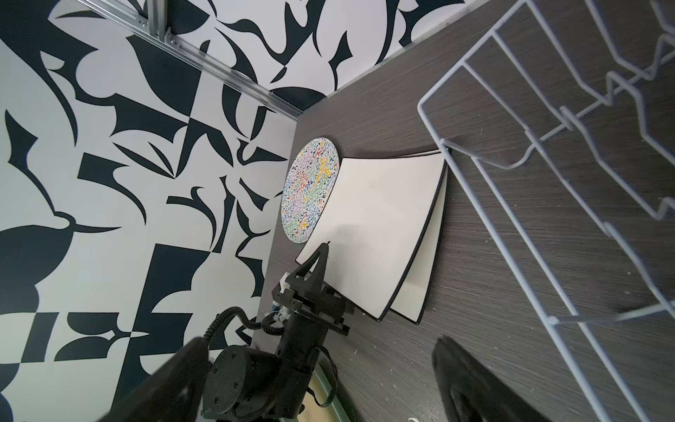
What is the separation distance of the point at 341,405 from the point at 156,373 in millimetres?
389

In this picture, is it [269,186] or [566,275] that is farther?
[269,186]

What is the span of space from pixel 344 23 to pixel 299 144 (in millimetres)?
316

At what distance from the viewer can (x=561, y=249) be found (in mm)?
217

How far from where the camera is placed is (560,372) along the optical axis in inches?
7.92

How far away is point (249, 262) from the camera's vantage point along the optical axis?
0.749m

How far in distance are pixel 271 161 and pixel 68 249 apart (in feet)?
1.718

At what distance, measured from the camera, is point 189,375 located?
0.072 metres

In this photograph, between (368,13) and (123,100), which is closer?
(368,13)

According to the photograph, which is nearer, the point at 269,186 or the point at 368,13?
the point at 368,13

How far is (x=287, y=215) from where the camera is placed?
0.656 m

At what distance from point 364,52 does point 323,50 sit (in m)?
0.093

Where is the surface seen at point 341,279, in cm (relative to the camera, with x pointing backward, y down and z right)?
(-38.3, 10.0, 3.0)

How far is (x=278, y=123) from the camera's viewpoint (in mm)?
791

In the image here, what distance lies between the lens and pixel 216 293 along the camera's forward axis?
27.21 inches

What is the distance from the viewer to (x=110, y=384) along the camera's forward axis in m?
0.558

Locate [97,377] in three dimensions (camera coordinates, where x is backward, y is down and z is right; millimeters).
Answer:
(-544, 353, -518)

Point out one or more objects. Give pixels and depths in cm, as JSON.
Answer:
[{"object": "round squiggle plate", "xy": [310, 190], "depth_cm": 59.4}]
